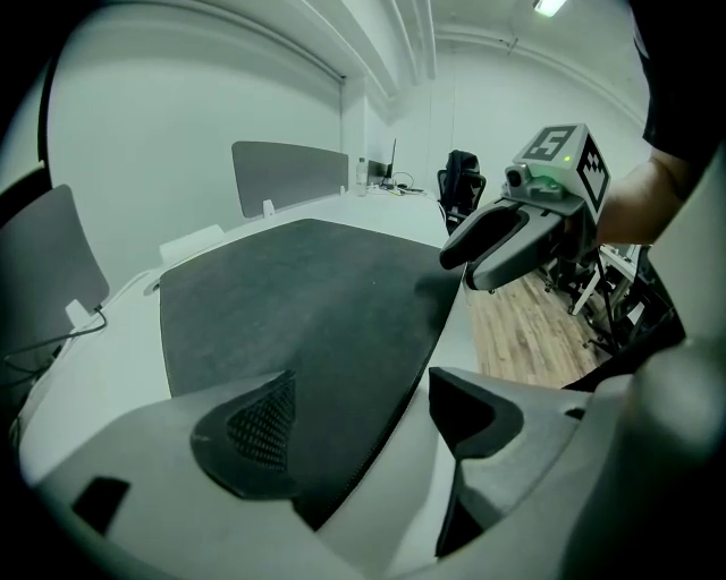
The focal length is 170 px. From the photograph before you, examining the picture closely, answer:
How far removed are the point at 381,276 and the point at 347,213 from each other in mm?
393

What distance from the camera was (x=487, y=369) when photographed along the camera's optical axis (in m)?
0.843

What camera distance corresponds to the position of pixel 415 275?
0.229 metres

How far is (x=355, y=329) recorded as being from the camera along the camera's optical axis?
0.151 metres

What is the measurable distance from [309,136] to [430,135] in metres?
1.750

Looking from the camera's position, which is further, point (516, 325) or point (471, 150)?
point (471, 150)

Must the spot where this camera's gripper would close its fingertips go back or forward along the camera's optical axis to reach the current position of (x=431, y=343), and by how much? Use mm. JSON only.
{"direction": "forward", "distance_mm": 29}

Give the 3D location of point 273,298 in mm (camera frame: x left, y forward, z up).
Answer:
(103, 180, -12)

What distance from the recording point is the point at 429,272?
238mm

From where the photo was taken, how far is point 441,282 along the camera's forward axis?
0.218m

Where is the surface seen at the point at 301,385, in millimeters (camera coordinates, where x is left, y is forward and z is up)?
(44, 106, -68)

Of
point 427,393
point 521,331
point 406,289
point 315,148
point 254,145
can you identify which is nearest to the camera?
point 427,393

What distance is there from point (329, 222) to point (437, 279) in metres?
0.331

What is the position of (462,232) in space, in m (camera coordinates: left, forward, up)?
(-0.111, 0.177, 0.064)

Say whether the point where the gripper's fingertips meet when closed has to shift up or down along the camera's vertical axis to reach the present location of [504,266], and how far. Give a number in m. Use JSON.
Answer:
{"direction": "up", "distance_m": 0.070}

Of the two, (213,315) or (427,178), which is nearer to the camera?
(213,315)

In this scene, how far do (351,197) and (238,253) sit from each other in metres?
0.743

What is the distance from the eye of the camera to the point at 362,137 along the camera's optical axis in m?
1.188

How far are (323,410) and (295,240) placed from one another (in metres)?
0.313

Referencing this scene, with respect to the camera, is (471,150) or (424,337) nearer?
(424,337)

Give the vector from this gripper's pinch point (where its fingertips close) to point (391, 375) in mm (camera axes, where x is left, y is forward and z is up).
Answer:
(-11, 6, -10)

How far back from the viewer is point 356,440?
0.263 feet

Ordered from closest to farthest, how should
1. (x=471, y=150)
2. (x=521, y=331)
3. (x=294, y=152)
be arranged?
(x=294, y=152) → (x=521, y=331) → (x=471, y=150)

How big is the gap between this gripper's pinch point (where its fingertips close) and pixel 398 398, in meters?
0.026

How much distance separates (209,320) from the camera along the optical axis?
0.480ft

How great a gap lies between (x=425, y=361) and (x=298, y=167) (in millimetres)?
790

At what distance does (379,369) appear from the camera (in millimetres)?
119
